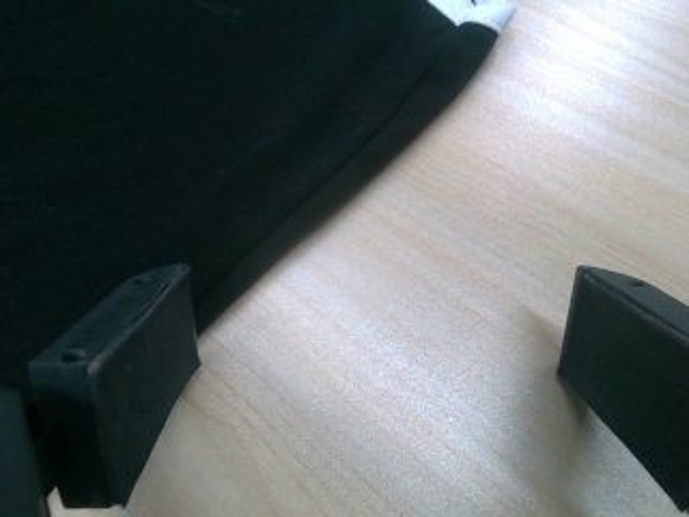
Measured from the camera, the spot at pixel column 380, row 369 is four inches away.
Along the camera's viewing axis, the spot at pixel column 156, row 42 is six inches out.
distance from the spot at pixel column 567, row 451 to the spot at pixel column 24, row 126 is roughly six inches
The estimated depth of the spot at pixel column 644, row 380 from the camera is three inches.
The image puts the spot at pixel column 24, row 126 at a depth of five inches.
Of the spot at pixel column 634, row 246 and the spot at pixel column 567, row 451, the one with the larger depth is the spot at pixel column 634, row 246.
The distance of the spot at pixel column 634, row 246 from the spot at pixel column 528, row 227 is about one inch.
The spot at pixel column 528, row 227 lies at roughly five inches from the camera.
